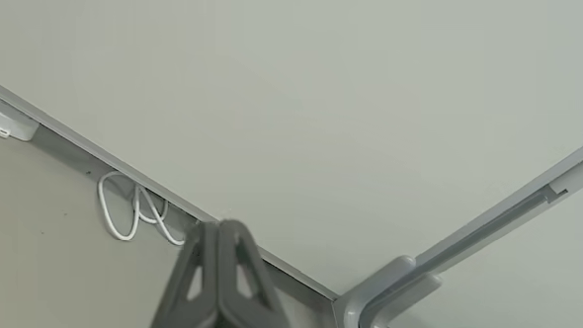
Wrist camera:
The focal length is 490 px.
(1) Estimate the camera's range to pixel [315, 207]. Use cm.
Solution: 85.3 cm
(2) is pixel [212, 137] nearer to camera compared to pixel [404, 216]
Answer yes or no.
Solution: Yes
(3) what is distance of pixel [376, 112] to the camera
Use cm.
Solution: 75.6 cm
(4) What's the z-distance of pixel [454, 110] from the camera? Use cm.
Solution: 76.3 cm
(5) Say the depth of pixel [55, 96]. Use cm.
Solution: 70.3 cm
